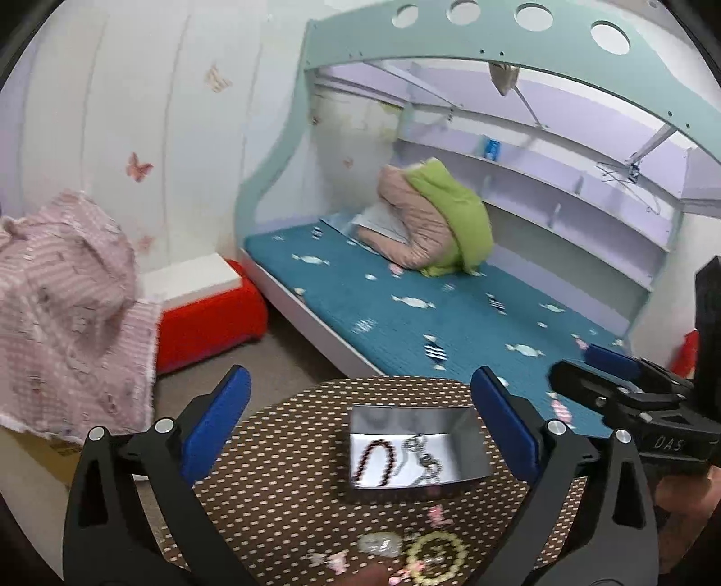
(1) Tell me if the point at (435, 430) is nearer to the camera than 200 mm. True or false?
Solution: False.
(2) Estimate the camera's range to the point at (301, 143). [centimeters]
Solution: ~131.9 cm.
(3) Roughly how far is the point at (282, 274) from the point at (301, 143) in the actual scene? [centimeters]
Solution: ~74.5 cm.
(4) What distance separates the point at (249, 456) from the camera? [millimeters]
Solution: ~254 mm.
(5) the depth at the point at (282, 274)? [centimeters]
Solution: ~114.5 cm.
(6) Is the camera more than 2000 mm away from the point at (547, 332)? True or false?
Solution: False.
